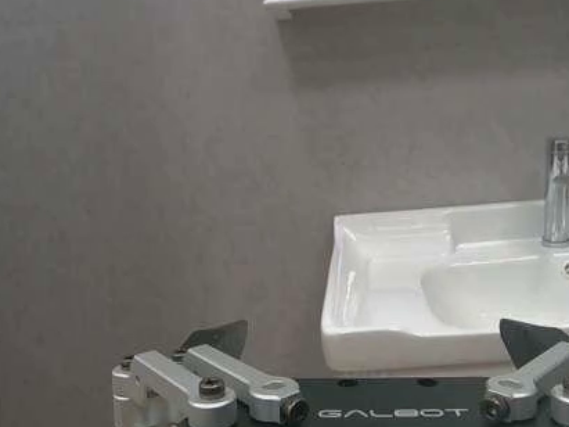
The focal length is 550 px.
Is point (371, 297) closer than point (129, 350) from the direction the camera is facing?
Yes

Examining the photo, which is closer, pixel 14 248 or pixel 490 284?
pixel 490 284

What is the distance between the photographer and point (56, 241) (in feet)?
3.64

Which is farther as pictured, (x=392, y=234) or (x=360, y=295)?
(x=392, y=234)

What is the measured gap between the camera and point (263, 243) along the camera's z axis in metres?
1.06

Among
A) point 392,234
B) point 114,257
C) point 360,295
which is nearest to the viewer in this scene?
point 360,295

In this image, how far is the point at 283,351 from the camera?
109.9cm

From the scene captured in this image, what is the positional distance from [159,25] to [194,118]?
0.567 ft

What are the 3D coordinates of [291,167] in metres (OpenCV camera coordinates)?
(0.014, -0.086, 1.018)

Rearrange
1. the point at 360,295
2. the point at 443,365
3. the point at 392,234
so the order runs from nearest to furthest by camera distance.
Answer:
the point at 443,365, the point at 360,295, the point at 392,234

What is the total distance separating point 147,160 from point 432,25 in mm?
575

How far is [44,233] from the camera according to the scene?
110.9cm

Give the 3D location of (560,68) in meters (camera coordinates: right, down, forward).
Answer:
(0.490, -0.258, 0.921)

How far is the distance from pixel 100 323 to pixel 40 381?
187mm

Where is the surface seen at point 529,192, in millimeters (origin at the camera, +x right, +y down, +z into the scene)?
(455, -40, 973)

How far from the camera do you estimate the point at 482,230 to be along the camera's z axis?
97.0 centimetres

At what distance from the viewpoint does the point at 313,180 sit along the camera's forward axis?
1.02 meters

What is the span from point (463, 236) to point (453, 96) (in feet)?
0.83

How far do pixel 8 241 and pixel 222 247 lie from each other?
1.370 feet

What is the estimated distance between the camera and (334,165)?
100.7 cm

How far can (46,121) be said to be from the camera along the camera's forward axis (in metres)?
1.06

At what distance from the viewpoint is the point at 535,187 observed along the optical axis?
0.97m

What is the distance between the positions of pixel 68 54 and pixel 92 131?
0.14 meters
